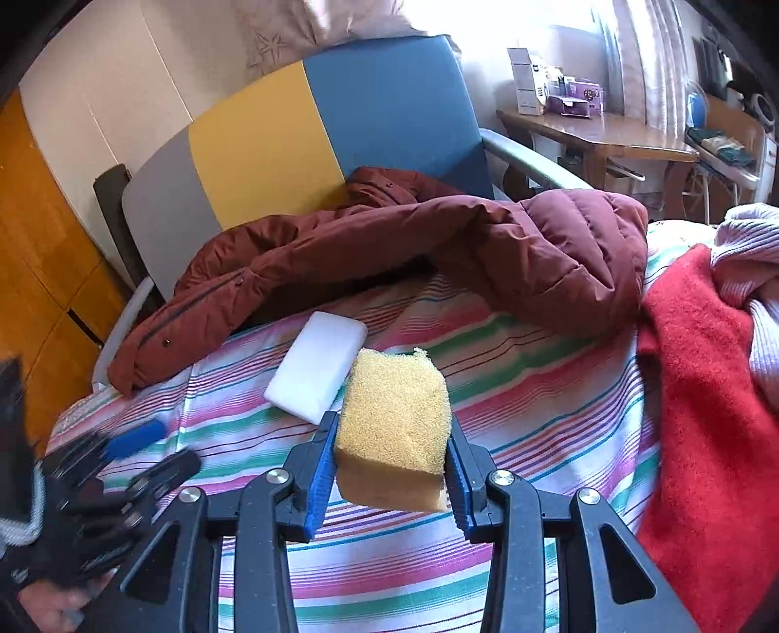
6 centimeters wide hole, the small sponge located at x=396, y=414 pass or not yes
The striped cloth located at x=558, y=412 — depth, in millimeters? about 182 millimeters
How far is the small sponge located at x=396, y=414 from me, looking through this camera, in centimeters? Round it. about 10 centimeters
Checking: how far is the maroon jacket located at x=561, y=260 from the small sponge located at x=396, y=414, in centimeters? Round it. about 15 centimeters
